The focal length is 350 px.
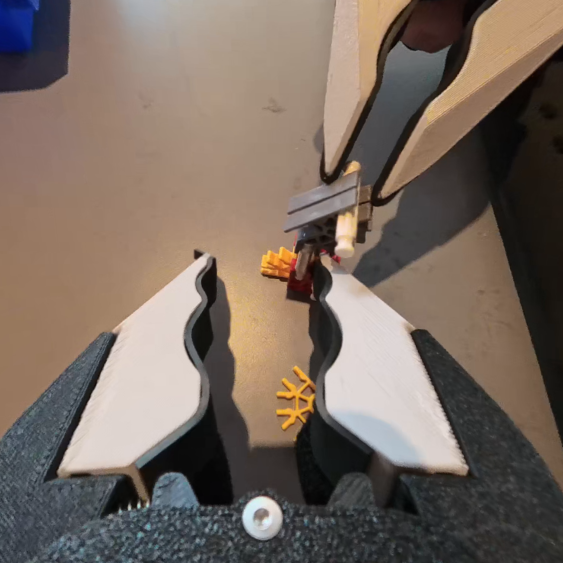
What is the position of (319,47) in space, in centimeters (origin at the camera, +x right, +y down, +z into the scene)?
(2.4, -14.6, 22.8)

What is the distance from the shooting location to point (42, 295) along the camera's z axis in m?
0.164

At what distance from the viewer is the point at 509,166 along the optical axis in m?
0.193

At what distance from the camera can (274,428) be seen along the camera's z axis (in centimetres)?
15.4

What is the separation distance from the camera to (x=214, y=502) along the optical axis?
142 millimetres

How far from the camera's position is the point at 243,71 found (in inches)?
8.55

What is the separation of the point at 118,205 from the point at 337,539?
0.181m

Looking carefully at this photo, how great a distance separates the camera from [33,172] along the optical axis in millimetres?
184

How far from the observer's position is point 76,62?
0.209m

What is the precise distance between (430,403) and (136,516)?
59 millimetres

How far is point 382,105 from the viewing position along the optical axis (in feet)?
0.713

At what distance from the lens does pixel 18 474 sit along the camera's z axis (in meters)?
0.058

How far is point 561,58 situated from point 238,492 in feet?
0.956

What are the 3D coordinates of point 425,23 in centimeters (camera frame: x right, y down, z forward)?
(5.7, -10.2, 14.6)

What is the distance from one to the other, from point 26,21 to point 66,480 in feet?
0.825

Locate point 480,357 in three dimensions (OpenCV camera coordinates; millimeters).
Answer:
(97, 38, 172)
